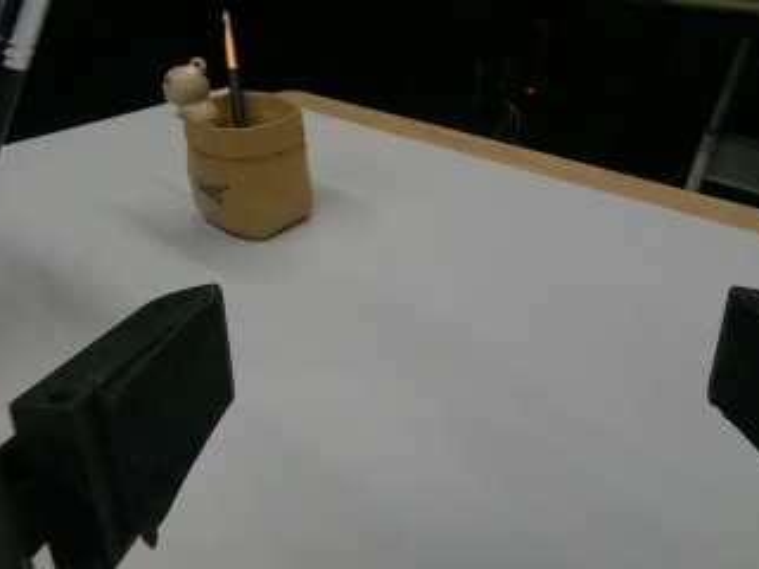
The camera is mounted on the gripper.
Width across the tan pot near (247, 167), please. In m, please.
0.076 m

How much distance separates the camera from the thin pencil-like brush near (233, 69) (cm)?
34.6 cm

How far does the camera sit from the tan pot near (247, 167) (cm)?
31.5 cm

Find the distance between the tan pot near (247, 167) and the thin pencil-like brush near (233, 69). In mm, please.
82 mm

